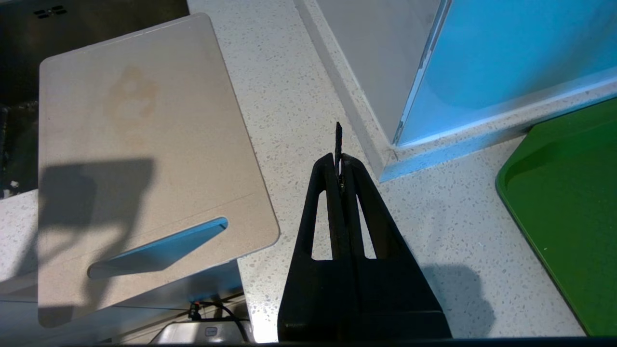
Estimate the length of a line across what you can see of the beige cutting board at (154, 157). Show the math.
True size ≈ 24.8 cm
Opposite edges: (39, 196), (245, 128)
Size in the image = √((245 − 39)² + (196 − 128)²) = 217 px
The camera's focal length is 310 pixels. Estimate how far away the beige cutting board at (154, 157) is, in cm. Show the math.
Depth = focal length × true size / size in the image = 310 × 24.8 / 217 = 35.4 cm
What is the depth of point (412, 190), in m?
0.343
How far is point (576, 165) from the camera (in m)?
0.342
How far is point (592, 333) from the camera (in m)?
0.270
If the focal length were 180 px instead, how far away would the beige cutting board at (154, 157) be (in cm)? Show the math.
Depth = focal length × true size / size in the image = 180 × 24.8 / 217 = 20.6 cm
